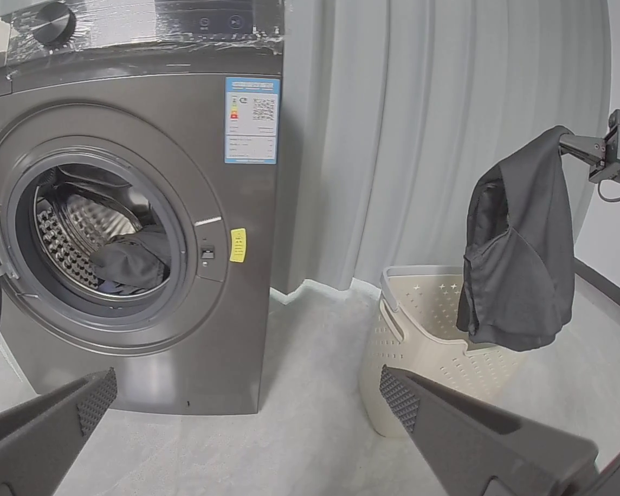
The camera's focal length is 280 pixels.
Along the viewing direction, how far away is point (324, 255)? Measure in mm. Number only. 1166
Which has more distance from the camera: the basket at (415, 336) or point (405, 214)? point (405, 214)
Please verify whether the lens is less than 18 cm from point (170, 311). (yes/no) no
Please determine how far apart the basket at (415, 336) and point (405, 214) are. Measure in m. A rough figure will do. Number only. 0.75
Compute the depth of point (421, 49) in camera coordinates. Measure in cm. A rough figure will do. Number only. 84
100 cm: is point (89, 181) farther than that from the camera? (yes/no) no
